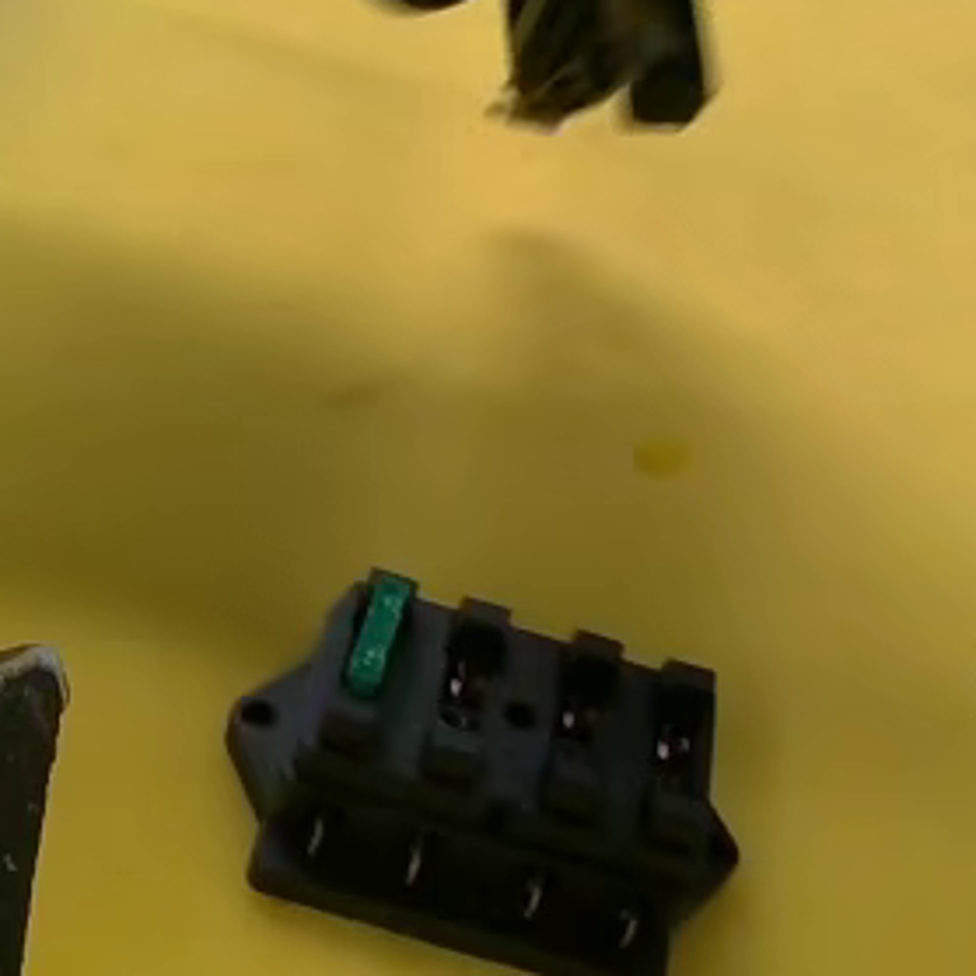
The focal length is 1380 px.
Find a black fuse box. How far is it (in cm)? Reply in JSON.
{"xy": [474, 785], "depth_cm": 19.3}
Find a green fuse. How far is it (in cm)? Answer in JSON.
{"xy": [390, 592], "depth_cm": 20.2}
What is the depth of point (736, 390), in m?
0.31
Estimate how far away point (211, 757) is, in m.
0.22
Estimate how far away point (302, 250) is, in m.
0.31
